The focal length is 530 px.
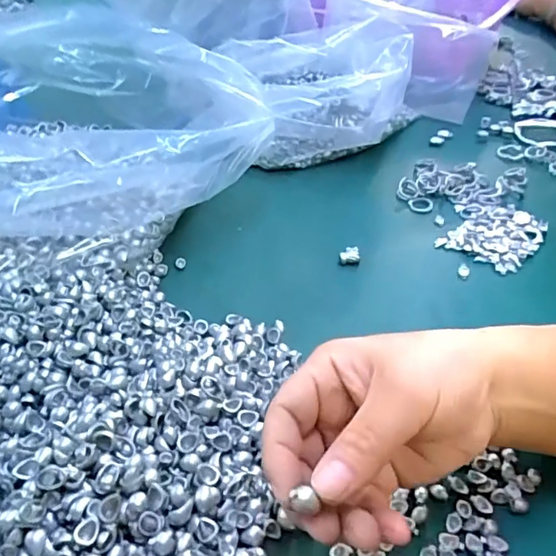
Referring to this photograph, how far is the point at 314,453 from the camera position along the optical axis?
243 mm

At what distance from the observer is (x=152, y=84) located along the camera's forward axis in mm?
421

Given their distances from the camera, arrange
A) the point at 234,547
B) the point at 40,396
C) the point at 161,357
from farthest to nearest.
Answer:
the point at 161,357
the point at 40,396
the point at 234,547

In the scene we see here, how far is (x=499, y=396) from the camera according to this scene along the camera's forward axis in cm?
25.0

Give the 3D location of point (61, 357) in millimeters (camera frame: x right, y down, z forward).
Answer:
(-133, 49, 328)

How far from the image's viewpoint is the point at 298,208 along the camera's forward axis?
1.630 ft

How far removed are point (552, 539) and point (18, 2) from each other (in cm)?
120.1

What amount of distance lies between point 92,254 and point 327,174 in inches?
10.30

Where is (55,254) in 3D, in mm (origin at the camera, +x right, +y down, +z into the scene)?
(-163, -18, 388)

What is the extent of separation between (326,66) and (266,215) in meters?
0.212

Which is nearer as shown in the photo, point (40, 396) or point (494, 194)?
point (40, 396)

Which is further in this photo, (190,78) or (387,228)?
(387,228)

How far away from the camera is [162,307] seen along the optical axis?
39.1 cm

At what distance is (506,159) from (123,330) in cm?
42.0

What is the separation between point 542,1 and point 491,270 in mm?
592

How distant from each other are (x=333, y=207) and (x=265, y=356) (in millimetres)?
201

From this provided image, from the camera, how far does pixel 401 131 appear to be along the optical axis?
0.605 metres

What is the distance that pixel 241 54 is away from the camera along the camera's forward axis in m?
0.565

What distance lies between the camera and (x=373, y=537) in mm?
205

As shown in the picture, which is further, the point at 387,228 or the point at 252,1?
the point at 252,1

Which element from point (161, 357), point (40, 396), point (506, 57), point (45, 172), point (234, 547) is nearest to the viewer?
point (234, 547)

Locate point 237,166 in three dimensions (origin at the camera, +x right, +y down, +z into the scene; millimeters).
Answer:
(-34, -92, 433)

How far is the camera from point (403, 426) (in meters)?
0.217
